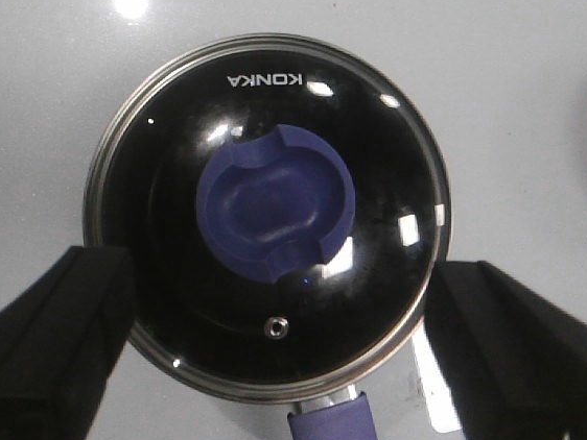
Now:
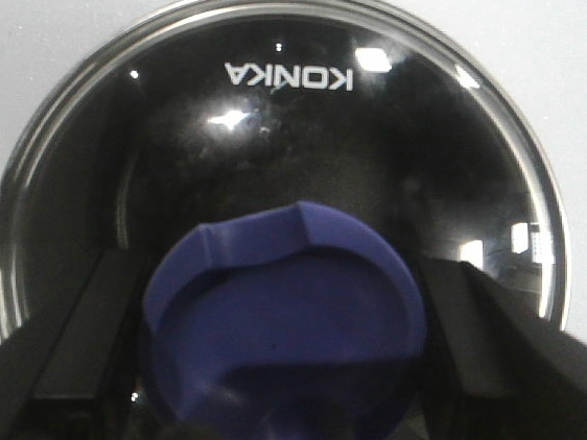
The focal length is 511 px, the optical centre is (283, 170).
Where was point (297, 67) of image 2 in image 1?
[268, 74]
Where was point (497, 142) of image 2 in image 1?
[391, 108]
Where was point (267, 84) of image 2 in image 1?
[252, 85]
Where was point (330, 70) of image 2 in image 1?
[288, 75]
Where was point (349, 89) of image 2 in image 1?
[300, 83]
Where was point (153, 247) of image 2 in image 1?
[191, 192]
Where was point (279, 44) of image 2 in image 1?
[257, 64]
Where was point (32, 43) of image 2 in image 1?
[82, 104]
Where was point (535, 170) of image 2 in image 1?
[415, 122]
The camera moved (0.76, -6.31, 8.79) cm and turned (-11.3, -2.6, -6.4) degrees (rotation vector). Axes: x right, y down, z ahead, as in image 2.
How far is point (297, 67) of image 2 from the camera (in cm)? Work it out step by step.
Match in image 1: (268, 74)
Lens distortion: small
Without the rotation = (268, 74) rotated by (11.3, 2.6, 6.4) degrees = (308, -35)
Shift in y = -35 − 67 = -102 px
Pixels from centre = -35 − 170 = -205 px
Depth = (focal length × move down − pixels from centre × move ahead) / shift = (511 × (-6.31) − (-205) × 8.79) / (-102) = (-3224.41 − (-1801.95)) / (-102) = -1422.46 / (-102) = 13.9 cm
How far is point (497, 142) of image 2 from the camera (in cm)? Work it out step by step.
Match in image 1: (391, 108)
Lens distortion: small
Without the rotation = (391, 108) rotated by (11.3, 2.6, 6.4) degrees = (433, 15)
Shift in y = 15 − 142 = -127 px
Pixels from centre = 15 − 170 = -155 px
Depth = (focal length × move down − pixels from centre × move ahead) / shift = (511 × (-6.31) − (-155) × 8.79) / (-127) = (-3224.41 − (-1362.45)) / (-127) = -1861.96 / (-127) = 14.7 cm
